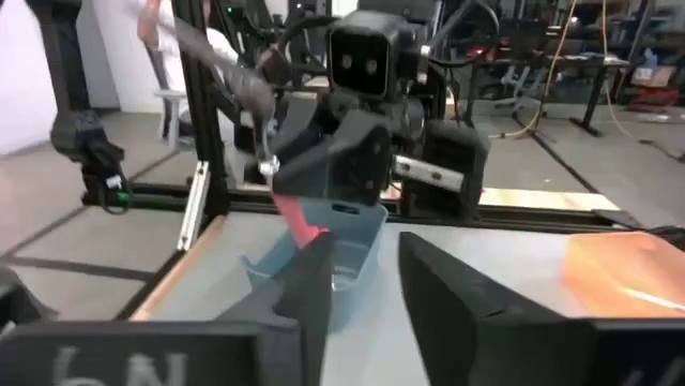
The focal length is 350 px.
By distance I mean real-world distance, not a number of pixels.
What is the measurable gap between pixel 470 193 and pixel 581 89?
4789 millimetres

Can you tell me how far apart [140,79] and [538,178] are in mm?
4298

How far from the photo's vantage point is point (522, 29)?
11.192ft

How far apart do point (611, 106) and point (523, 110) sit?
125.7cm

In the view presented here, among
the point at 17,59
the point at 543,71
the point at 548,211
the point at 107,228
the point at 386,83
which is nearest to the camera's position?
the point at 386,83

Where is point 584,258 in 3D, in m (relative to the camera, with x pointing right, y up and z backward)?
(0.311, -0.089, -0.437)

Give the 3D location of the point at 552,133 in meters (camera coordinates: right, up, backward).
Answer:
(2.287, 0.599, -3.708)

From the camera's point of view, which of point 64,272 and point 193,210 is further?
point 64,272

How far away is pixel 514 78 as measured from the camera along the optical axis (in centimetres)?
402.7

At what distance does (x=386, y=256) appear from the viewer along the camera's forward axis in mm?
537

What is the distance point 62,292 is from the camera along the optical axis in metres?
1.629

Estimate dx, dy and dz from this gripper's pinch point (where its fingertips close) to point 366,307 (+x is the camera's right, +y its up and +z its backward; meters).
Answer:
(0.023, -0.131, -0.332)

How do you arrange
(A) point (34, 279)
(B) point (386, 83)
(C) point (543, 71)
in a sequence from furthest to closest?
(C) point (543, 71) → (A) point (34, 279) → (B) point (386, 83)

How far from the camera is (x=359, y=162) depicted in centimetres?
20.7

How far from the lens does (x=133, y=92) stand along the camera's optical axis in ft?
13.534

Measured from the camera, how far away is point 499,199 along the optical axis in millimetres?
683

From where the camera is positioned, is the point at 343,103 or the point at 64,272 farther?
the point at 64,272

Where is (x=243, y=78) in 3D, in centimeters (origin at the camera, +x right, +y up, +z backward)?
(-3.5, 4.0, -12.7)

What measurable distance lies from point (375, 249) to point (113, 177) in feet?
1.742

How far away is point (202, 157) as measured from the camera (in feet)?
1.954

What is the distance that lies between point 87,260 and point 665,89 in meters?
5.928

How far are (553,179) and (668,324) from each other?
309.2 cm

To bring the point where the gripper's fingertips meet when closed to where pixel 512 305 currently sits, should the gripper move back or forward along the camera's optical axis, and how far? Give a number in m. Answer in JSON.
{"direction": "back", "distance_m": 0.046}

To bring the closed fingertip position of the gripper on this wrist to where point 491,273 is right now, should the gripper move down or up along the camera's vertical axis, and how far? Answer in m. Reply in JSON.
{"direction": "down", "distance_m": 0.104}

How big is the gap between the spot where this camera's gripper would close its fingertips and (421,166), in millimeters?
123

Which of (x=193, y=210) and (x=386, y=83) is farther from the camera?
(x=193, y=210)

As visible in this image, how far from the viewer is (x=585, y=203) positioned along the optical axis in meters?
0.669
